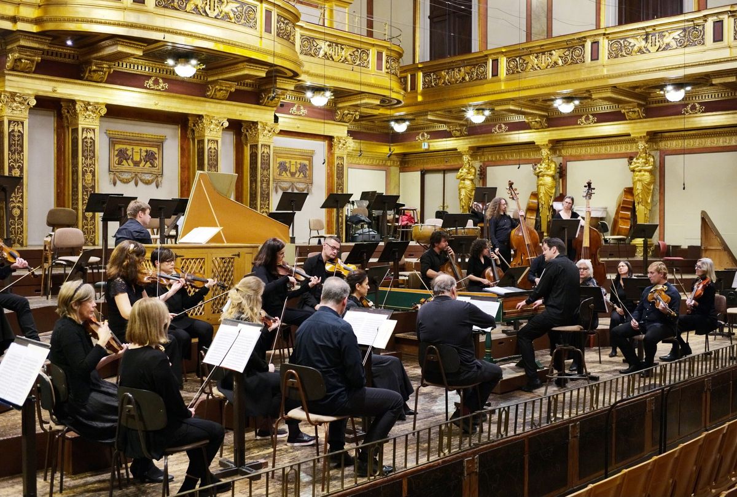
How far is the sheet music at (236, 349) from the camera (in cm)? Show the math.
Opposite edges: (244, 321), (222, 368)
Physical span ≈ 29.2 cm
Span in pixels = √((244 - 222)² + (368 - 321)²) = 52 px
Focal length ≈ 750 px
Depth = focal length × physical span / span in pixels = 750 × 29.2 / 52 = 421.2 cm
